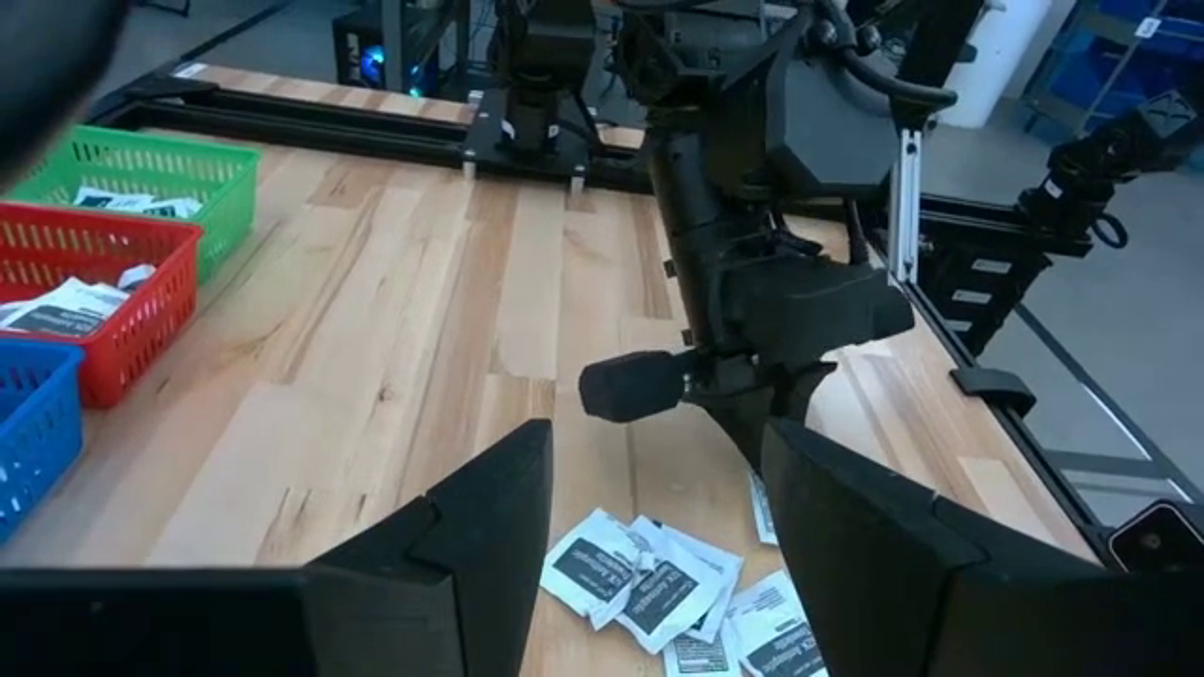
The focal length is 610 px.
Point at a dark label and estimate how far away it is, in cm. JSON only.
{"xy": [587, 563], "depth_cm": 29.4}
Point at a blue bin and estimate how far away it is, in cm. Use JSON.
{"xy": [40, 392], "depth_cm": 25.2}
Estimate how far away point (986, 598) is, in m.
0.053
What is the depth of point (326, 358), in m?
0.375
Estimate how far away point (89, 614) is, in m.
0.035
